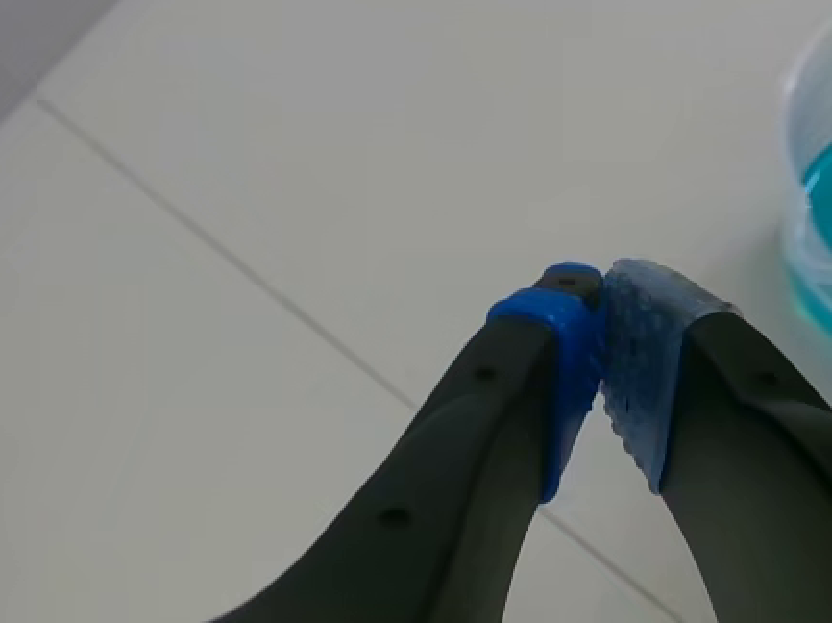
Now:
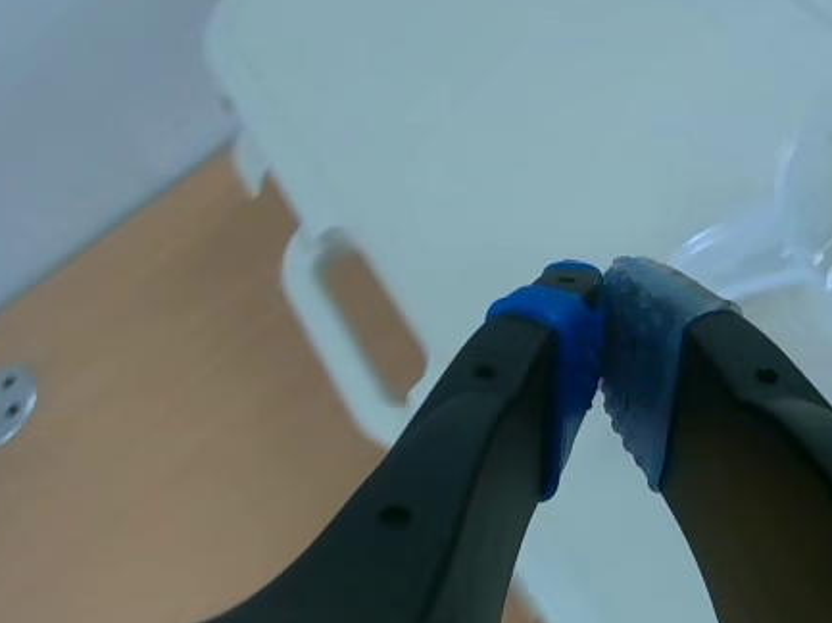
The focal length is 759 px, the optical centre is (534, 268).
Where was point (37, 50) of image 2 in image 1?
out of view
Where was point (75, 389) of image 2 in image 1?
out of view
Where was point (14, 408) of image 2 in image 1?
out of view
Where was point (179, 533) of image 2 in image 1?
out of view
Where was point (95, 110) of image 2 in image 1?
out of view
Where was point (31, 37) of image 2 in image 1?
out of view
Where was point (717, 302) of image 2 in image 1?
on the gripper
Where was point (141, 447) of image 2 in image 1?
out of view
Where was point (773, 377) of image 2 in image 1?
on the gripper
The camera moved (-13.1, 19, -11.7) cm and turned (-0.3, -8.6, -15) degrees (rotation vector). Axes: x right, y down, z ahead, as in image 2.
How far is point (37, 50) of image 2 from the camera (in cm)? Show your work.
Match in image 1: out of view, so can't triangulate
Depth by eye ≈ 58.1 cm
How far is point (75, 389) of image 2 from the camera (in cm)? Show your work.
Match in image 1: out of view, so can't triangulate
Depth by eye ≈ 64.8 cm
